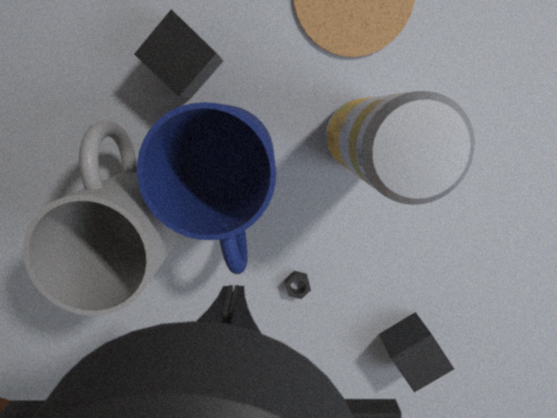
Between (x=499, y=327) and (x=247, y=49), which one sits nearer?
(x=247, y=49)

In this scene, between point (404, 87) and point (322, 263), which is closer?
point (404, 87)

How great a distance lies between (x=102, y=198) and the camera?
216mm

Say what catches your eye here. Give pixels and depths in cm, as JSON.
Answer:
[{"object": "can", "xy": [404, 144], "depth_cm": 19.1}, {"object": "nut", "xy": [299, 292], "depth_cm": 34.4}, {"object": "cube", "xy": [415, 352], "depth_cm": 32.4}, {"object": "mug", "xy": [209, 174], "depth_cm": 32.2}, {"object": "block", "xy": [179, 56], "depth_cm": 26.4}]

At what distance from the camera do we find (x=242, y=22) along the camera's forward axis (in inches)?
11.88

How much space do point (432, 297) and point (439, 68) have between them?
185 millimetres

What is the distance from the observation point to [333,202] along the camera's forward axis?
1.094 ft

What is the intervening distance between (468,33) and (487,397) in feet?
1.02

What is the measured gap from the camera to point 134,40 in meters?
0.30

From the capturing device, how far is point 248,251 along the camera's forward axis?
341 mm

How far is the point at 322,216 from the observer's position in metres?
0.34

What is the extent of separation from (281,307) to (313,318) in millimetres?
30

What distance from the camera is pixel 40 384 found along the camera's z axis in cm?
36.5

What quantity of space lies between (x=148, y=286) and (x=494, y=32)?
0.33 meters

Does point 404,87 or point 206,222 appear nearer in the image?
point 206,222

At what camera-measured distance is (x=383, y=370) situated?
1.212 feet

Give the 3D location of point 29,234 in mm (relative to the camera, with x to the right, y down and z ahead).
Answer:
(-131, 14, 220)

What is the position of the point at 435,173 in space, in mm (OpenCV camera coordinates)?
(73, -16, 194)
